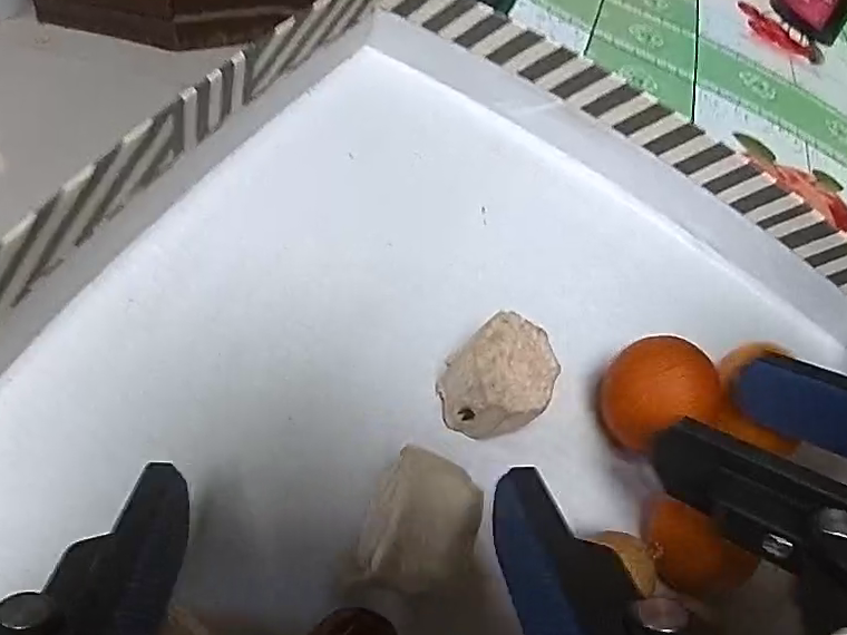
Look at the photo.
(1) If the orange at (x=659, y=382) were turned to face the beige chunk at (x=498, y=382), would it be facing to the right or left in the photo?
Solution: left
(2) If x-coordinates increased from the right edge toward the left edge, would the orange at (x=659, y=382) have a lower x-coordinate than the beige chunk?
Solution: yes
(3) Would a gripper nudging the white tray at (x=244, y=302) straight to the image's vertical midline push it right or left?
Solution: right
